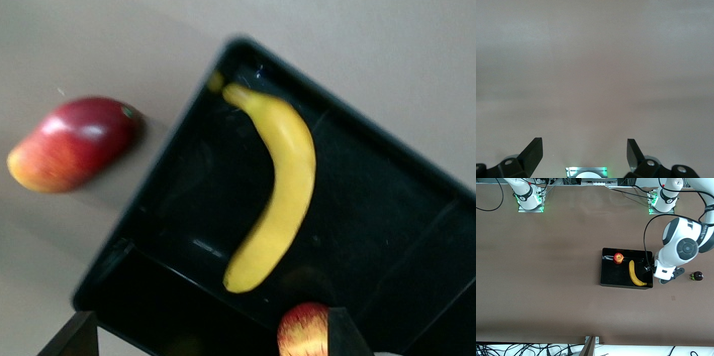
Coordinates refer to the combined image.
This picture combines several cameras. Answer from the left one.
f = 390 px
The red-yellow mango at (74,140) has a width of 6.2 centimeters.
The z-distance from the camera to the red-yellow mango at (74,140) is 30.9 centimeters.
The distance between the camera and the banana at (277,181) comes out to 32.4 centimeters.
